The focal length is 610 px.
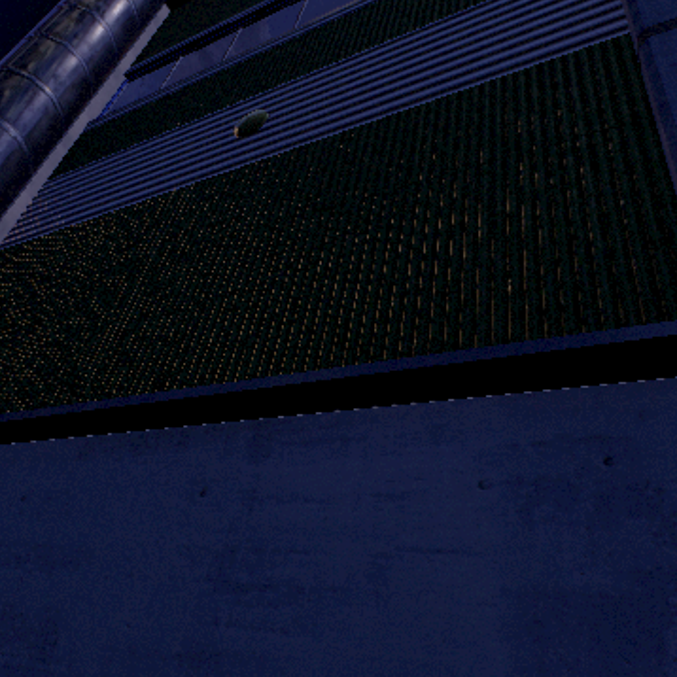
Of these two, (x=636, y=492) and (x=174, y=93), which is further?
(x=174, y=93)

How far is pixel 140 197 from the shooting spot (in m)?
6.38

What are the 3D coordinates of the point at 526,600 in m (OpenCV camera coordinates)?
(0.69, 0.98, 2.32)

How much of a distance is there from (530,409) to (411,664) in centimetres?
122

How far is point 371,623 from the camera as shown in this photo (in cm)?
247

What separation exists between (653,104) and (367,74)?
2.91 m

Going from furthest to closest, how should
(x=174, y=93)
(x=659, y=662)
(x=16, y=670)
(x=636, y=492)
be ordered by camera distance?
(x=174, y=93) → (x=16, y=670) → (x=636, y=492) → (x=659, y=662)

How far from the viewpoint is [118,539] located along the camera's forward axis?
3.29 m

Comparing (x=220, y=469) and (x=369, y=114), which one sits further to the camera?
(x=369, y=114)

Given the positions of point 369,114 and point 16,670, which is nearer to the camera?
point 16,670

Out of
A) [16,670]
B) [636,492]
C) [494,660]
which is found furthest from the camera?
[16,670]

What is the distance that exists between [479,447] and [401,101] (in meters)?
3.53

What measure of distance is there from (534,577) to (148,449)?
2.36 metres

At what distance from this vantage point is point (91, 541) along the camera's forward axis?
132 inches

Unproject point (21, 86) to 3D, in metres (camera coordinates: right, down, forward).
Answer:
(-3.48, -2.75, 6.36)

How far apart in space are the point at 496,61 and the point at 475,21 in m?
0.89

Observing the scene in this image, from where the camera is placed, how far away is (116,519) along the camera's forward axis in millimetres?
3405

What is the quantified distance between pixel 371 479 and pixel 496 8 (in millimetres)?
4719

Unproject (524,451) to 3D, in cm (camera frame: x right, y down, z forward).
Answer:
(79, 50, 272)

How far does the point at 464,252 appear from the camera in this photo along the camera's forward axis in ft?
12.2

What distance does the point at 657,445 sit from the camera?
99.6 inches

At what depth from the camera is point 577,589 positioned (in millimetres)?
2281

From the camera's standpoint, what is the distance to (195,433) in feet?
11.9
